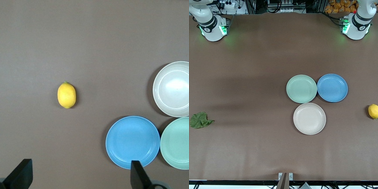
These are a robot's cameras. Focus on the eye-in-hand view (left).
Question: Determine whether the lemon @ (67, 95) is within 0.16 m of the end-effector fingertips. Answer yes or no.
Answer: No.

